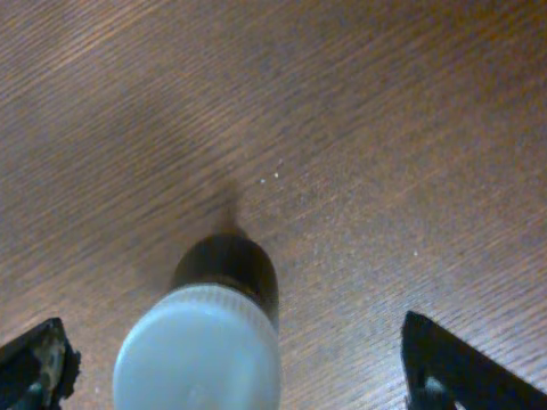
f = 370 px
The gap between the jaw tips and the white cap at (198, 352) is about 3 centimeters.
